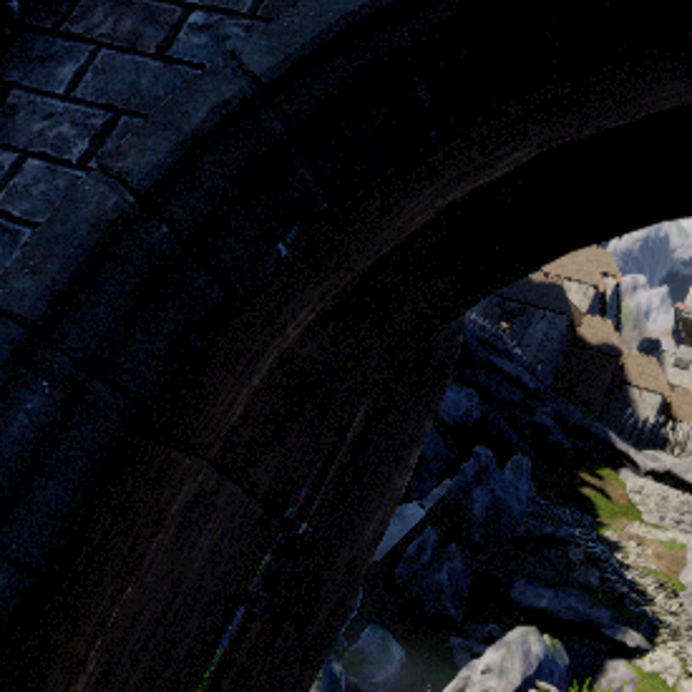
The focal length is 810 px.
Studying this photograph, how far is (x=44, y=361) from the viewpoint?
5.40 feet

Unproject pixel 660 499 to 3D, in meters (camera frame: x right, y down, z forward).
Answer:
(14.67, 7.17, 34.91)

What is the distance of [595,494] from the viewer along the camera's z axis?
34622 mm

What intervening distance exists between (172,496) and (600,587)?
2221cm

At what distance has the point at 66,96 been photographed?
7.78 feet

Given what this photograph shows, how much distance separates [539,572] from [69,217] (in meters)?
24.2

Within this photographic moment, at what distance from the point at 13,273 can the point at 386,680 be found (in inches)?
680

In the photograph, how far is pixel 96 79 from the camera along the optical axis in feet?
7.79

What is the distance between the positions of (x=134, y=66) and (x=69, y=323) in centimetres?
95

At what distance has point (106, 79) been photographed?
2362mm

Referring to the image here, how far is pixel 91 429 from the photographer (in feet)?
5.63

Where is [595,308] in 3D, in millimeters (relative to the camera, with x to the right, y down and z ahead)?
(16776, -2247, 52628)

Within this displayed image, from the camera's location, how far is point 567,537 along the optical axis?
23.7 meters

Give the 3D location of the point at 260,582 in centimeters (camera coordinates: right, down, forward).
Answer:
(-21, 61, 203)

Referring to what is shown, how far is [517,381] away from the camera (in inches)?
1359

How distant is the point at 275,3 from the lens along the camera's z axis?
232 cm
